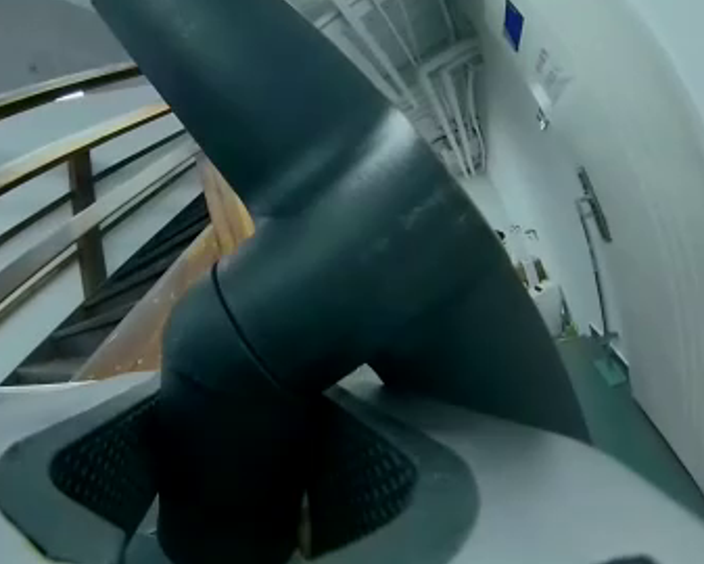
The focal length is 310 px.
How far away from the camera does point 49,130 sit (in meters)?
1.385

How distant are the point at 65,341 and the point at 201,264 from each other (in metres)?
0.903

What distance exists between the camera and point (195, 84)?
0.205ft

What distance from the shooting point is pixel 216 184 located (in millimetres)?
983

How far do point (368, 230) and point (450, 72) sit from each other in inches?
110.86

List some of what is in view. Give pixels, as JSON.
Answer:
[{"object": "nozzle", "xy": [299, 216]}]

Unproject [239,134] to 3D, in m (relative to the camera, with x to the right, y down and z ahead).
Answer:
(-0.026, -0.036, 0.068)

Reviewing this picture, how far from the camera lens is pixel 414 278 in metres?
0.071

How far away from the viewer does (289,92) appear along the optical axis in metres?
0.064

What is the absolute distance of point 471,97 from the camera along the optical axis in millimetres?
2779

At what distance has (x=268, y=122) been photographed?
0.066 metres

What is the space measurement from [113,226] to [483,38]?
280.5cm

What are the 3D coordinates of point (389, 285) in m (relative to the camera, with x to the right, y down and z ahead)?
(0.008, 0.001, 0.071)

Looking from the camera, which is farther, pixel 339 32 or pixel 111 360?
pixel 339 32

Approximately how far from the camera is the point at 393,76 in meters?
2.032

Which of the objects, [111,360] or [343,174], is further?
[111,360]

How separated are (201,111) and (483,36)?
2.319m

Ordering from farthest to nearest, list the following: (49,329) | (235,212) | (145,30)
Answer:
(49,329) → (235,212) → (145,30)
